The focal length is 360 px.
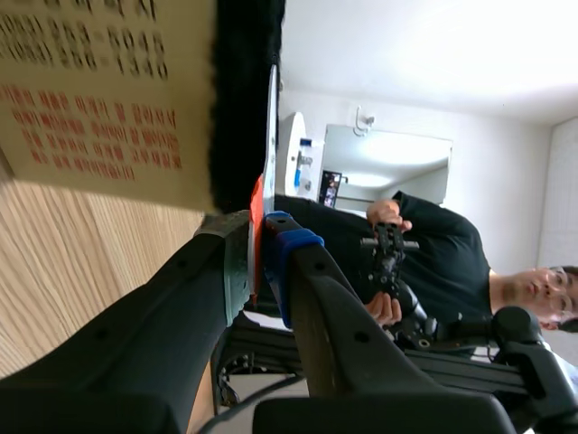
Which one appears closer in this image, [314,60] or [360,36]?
[360,36]

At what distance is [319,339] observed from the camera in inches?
2.89

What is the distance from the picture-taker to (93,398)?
44mm

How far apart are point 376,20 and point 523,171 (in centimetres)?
156.3

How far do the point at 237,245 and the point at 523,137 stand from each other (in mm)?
2877

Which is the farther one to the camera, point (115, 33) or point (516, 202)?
point (516, 202)

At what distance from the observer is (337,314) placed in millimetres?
72

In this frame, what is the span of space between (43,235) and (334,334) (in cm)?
18.3

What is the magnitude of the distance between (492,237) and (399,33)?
1.546m

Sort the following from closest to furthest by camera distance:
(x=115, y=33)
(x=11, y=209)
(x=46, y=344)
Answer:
1. (x=115, y=33)
2. (x=11, y=209)
3. (x=46, y=344)

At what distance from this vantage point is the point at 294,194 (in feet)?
8.422

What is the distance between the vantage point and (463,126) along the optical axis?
2475 mm

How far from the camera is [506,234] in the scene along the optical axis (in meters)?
2.442

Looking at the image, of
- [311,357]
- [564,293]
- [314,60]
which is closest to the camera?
[311,357]

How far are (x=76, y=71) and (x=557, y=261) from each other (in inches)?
107.38

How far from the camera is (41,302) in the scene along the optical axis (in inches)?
7.56

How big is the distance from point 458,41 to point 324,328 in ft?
6.568

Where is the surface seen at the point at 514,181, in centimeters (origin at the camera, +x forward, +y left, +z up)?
(243.9, -153.5, 23.5)

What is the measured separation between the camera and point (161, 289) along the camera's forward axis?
0.248 ft

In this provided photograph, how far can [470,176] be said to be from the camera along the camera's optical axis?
8.127 feet

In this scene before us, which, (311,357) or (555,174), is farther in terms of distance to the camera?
(555,174)

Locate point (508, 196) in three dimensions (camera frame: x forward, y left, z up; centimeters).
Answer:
(244.3, -149.9, 12.8)

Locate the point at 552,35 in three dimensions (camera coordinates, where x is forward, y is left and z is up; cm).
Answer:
(154.3, -114.3, 79.4)
